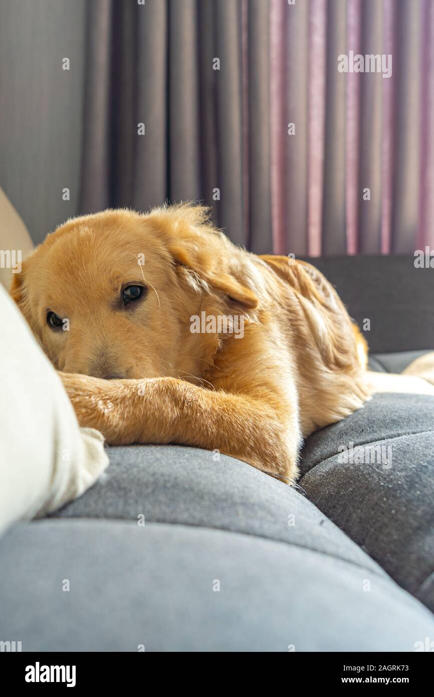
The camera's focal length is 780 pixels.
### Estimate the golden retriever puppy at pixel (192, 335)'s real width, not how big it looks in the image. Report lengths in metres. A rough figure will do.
0.22 metres

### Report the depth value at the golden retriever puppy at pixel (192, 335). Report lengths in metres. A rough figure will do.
0.83 metres

